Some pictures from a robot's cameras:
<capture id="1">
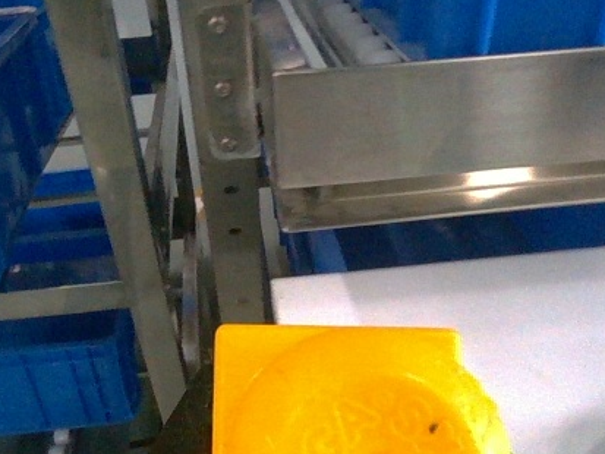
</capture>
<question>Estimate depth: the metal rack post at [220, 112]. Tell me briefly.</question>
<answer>Its depth is about 0.443 m.</answer>
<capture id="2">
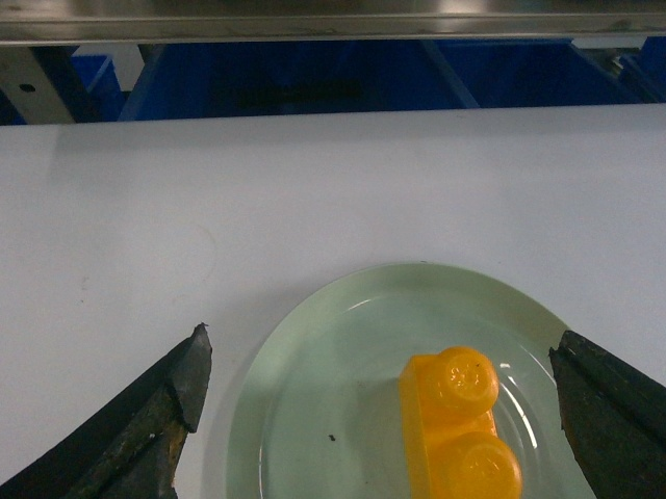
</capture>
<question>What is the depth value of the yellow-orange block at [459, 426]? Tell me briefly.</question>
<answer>It's about 0.153 m away.</answer>
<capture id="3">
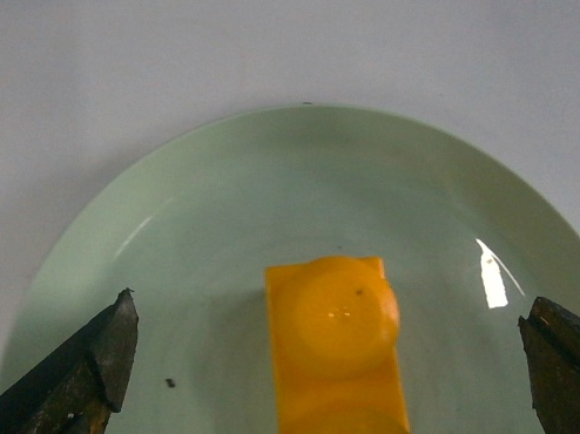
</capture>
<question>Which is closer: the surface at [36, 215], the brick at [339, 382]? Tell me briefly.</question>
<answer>The closer one is the brick at [339, 382].</answer>
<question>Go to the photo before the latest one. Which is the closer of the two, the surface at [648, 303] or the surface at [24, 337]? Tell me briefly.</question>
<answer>The surface at [24, 337] is nearer the lens.</answer>
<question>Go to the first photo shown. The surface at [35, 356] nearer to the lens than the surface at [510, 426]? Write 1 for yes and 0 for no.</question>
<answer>0</answer>
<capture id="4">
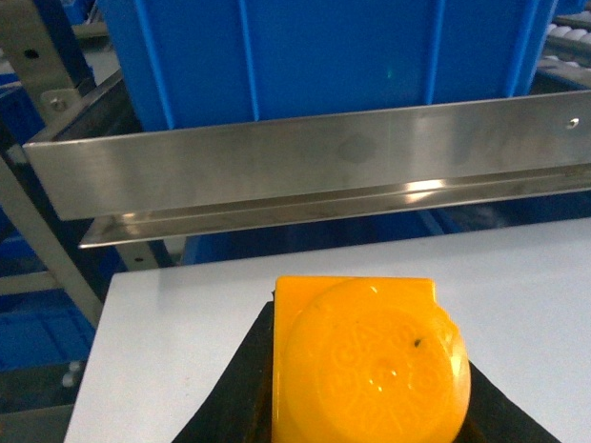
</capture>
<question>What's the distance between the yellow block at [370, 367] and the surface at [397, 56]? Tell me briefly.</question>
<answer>Looks like 0.268 m.</answer>
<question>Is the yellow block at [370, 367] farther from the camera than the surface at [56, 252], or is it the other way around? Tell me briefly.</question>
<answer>That would be the surface at [56, 252].</answer>
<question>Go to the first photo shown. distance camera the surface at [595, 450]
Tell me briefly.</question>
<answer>The surface at [595, 450] sits about 0.346 m away.</answer>
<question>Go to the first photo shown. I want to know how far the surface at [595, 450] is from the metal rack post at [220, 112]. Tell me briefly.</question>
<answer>Around 0.328 m, point to point.</answer>
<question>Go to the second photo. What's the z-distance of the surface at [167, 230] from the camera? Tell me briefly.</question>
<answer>Depth: 0.255 m.</answer>
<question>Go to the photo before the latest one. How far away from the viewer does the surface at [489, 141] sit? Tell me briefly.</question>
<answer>Approximately 0.179 m.</answer>
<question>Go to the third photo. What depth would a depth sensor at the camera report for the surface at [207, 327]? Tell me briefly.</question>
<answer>I'd say 0.148 m.</answer>
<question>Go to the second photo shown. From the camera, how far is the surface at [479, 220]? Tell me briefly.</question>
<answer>0.276 m from the camera.</answer>
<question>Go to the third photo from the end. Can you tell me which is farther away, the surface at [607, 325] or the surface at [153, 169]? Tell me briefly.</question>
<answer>The more distant is the surface at [153, 169].</answer>
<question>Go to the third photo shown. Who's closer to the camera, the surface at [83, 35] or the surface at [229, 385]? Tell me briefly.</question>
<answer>It's the surface at [229, 385].</answer>
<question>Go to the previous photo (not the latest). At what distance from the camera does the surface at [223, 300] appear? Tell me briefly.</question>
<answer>I'd say 0.151 m.</answer>
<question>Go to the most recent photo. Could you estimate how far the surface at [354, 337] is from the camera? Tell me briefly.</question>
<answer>Roughly 0.063 m from the viewpoint.</answer>
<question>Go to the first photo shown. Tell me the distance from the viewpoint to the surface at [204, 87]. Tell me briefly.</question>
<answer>0.423 m, roughly.</answer>
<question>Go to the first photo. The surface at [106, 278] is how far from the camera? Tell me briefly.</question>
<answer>The depth is 0.574 m.</answer>
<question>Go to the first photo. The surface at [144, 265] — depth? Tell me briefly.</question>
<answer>Somewhere near 0.545 m.</answer>
